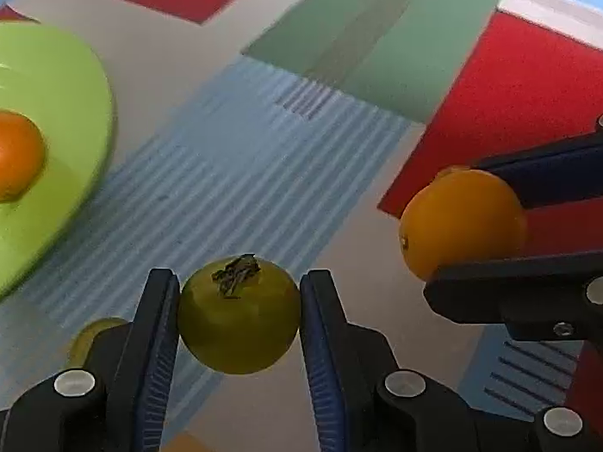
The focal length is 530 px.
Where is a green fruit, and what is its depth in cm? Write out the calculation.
Position in the image: (242, 306)
Edge pixels: (239, 256), (239, 374)
Apparent size = 374 − 256 = 118 px
Physical size ≈ 2.7 cm
Depth = focal length × physical size / apparent size = 530 × 2.7 / 118 = 12.1 cm
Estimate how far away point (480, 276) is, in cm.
11.2
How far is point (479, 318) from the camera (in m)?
0.12
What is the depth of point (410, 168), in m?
0.22
